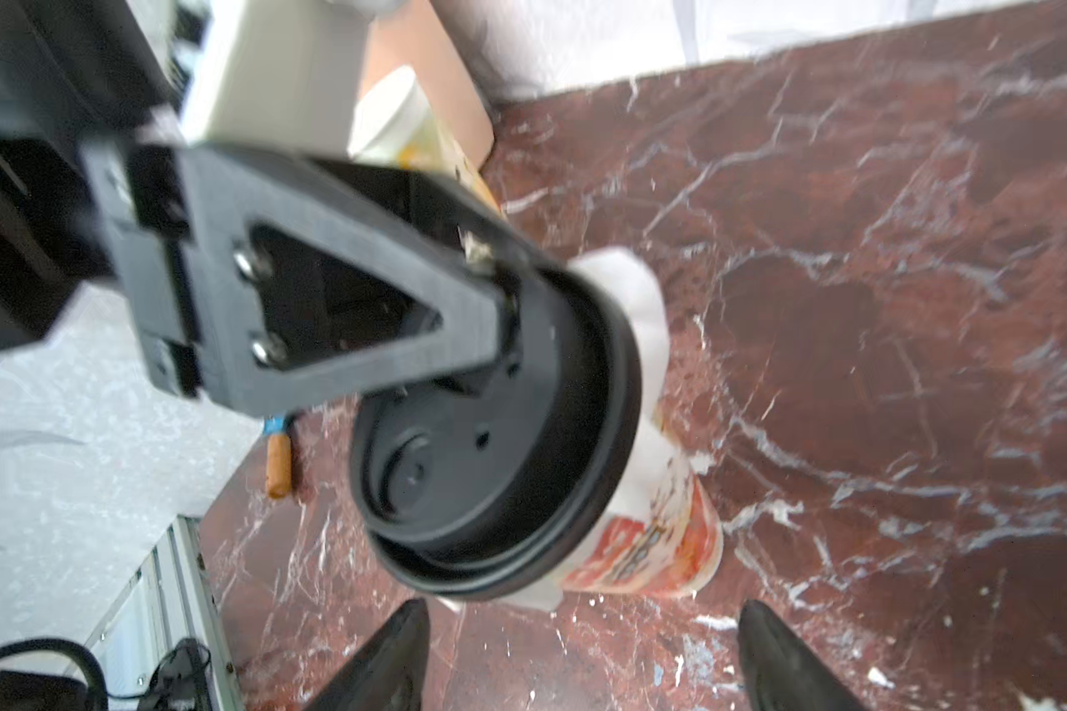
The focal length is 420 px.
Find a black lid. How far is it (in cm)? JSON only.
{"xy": [487, 456], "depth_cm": 9.4}
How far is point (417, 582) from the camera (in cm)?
10.1
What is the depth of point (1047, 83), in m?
0.256
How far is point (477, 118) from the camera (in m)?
0.576
